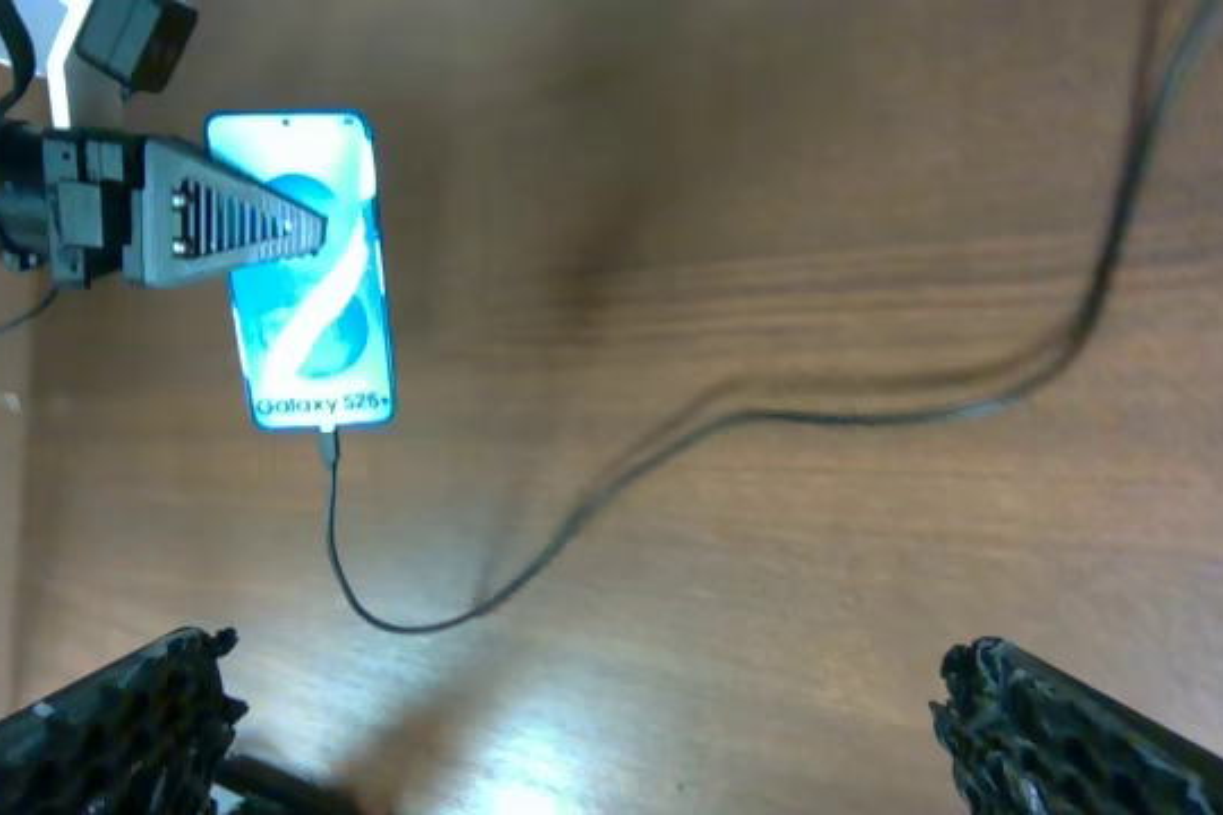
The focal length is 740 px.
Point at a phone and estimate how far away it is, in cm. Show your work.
Position in the image: (309, 302)
Endpoints: (287, 110), (317, 426)
Apparent size = √((317 - 287)² + (426 - 110)²) = 317 px
True size ≈ 15.7 cm
Depth = focal length · true size / apparent size = 740 · 15.7 / 317 = 36.6 cm
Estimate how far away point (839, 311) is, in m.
0.342
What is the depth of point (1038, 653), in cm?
28.8
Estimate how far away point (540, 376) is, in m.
0.442
